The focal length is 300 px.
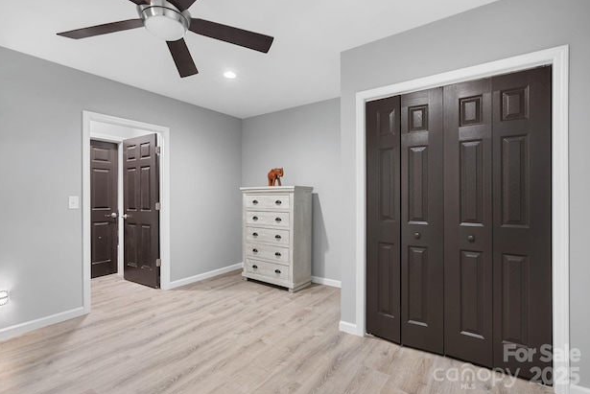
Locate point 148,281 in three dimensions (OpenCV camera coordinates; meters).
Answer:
(-1.96, 1.13, 4.01)

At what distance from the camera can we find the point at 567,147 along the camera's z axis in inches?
69.3

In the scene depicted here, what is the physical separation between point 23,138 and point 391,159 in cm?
324

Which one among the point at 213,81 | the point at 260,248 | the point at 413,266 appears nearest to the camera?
the point at 413,266

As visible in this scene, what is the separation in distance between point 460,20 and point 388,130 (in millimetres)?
890

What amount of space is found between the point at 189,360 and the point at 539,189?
264cm

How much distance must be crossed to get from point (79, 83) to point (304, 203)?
2.80 meters

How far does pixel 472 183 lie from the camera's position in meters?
2.09

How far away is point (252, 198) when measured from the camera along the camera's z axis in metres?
4.17

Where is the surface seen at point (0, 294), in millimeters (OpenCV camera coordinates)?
(-2499, 830, 2555)

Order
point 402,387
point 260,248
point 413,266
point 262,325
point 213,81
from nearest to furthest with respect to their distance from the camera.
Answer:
point 402,387 → point 413,266 → point 262,325 → point 213,81 → point 260,248

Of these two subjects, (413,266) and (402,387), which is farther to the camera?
(413,266)

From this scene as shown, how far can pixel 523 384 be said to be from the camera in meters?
1.89

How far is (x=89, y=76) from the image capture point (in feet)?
10.3

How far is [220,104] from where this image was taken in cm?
425

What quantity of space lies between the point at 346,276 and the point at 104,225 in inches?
154

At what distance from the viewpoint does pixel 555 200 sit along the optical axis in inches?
70.5

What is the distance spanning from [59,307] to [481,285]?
145 inches

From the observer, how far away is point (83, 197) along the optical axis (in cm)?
310

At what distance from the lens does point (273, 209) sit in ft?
12.9

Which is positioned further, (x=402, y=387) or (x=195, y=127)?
(x=195, y=127)

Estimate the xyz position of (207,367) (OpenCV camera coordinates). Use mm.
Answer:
(-619, 1210, 2134)
